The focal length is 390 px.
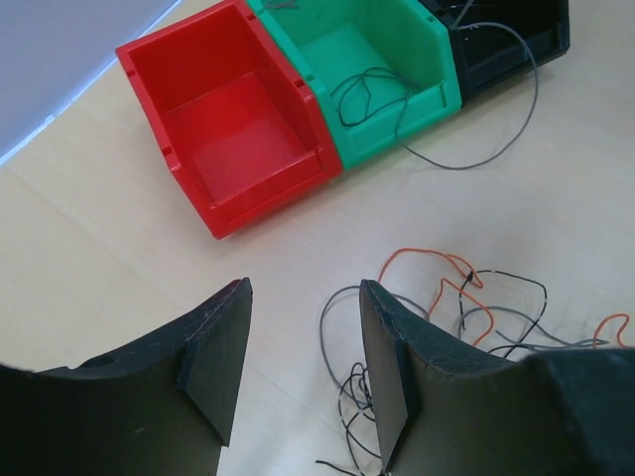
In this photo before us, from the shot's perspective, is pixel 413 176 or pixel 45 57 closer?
pixel 413 176

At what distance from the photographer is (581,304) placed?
0.297 metres

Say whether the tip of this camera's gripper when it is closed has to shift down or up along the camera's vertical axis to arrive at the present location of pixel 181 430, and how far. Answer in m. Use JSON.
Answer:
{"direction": "down", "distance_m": 0.020}

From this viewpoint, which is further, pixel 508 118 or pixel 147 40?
pixel 508 118

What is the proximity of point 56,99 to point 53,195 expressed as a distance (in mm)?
116

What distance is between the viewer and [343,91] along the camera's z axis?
0.385 meters

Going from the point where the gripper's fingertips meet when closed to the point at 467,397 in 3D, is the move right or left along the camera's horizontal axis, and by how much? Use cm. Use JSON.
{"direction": "right", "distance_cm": 2.3}

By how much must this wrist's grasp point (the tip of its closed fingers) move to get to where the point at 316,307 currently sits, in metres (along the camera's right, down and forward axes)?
(0.002, 0.035, 0.163)

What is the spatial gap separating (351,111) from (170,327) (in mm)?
323

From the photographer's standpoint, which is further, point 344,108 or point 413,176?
point 344,108

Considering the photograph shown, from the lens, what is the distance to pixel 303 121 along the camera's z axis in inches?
12.61

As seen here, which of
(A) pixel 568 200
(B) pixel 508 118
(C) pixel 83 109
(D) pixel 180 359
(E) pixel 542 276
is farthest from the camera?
(C) pixel 83 109

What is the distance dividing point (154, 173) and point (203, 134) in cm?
6.1

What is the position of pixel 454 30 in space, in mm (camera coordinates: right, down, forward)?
(108, -171, 309)

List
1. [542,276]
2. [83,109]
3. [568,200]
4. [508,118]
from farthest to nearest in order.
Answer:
1. [83,109]
2. [508,118]
3. [568,200]
4. [542,276]

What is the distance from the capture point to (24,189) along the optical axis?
37.6cm

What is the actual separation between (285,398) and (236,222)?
0.140 m

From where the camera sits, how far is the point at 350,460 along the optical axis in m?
0.270

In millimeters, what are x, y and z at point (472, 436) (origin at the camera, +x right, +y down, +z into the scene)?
(20, 25, 49)

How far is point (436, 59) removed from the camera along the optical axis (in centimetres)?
32.2

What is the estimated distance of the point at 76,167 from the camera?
38.2cm

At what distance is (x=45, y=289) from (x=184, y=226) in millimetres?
131

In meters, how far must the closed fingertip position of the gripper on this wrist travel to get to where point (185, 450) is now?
0.080

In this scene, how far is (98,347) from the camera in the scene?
0.314 metres

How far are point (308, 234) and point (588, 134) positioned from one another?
0.893 feet

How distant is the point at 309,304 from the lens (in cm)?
31.3

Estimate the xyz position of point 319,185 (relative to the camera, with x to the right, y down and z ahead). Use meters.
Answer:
(0.000, -0.052, 0.352)
